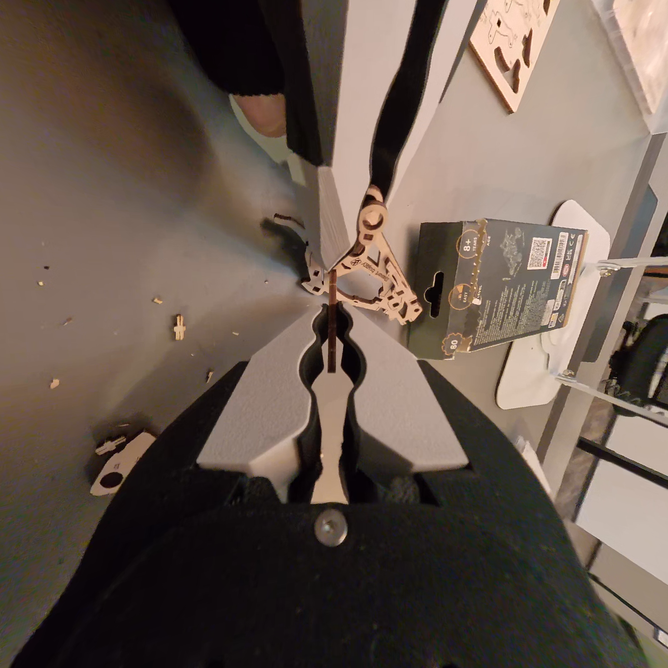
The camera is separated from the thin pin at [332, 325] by 13cm.
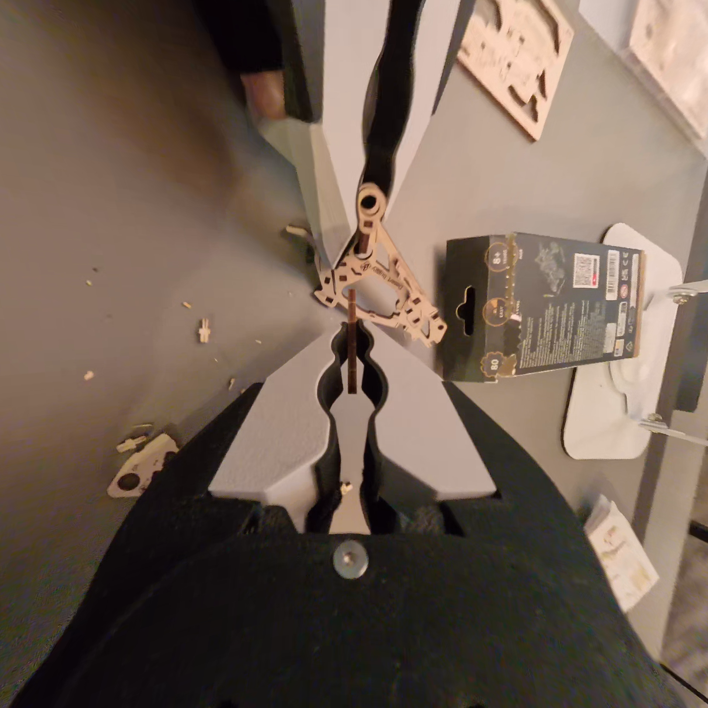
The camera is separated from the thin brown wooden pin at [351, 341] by 13cm.
